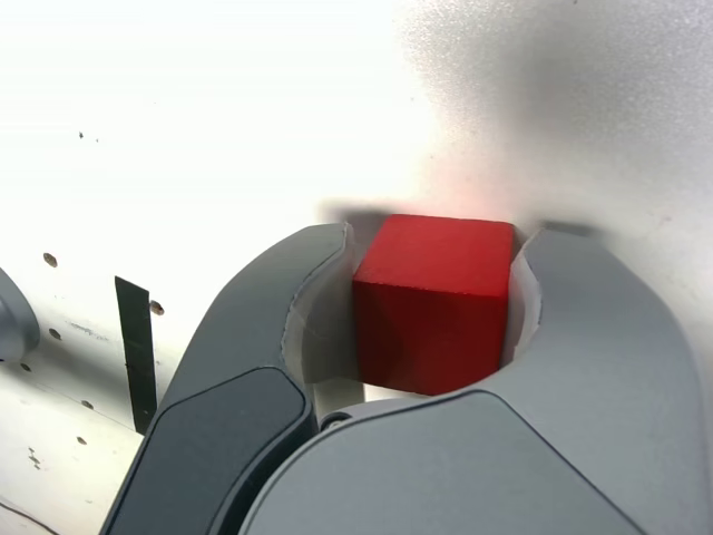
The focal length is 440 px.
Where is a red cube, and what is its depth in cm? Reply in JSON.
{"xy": [431, 278], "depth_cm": 11.2}
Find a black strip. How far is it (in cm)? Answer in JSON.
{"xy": [132, 298], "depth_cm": 22.1}
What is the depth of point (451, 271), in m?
0.11
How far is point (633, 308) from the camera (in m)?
0.08
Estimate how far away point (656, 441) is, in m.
0.05
